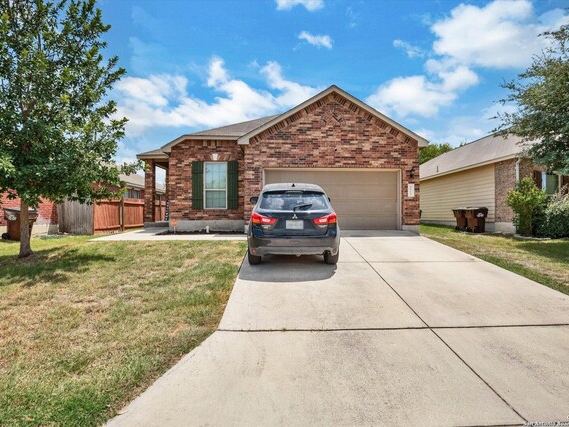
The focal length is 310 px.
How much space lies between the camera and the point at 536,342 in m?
3.27

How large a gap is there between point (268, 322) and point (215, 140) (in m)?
9.91

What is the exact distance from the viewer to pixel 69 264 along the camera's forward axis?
21.7 ft

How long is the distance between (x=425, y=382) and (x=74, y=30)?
9289 mm

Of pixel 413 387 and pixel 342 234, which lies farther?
pixel 342 234

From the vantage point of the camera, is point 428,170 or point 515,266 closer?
point 515,266

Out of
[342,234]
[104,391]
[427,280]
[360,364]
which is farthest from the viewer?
[342,234]

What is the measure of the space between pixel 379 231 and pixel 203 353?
9486 millimetres

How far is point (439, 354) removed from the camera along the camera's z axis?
306 cm

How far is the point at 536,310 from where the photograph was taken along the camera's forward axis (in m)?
4.14

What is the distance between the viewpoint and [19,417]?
2.16 m

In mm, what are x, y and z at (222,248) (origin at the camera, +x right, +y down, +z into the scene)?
(-1630, 920, 8212)

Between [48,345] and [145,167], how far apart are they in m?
5.53

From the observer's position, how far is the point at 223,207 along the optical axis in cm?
1246

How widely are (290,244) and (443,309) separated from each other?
2.69m

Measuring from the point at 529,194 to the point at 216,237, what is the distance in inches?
448

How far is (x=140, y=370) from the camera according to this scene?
2736 millimetres

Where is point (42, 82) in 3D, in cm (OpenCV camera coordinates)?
(-514, -279, 669)

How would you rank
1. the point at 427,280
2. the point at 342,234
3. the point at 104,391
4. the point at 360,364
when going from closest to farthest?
the point at 104,391
the point at 360,364
the point at 427,280
the point at 342,234

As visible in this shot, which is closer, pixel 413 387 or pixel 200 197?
pixel 413 387

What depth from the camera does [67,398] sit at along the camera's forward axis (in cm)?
234

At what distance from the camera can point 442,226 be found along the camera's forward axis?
17.9m

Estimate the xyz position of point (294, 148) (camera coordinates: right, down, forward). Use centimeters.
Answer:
(37, -238, 1138)
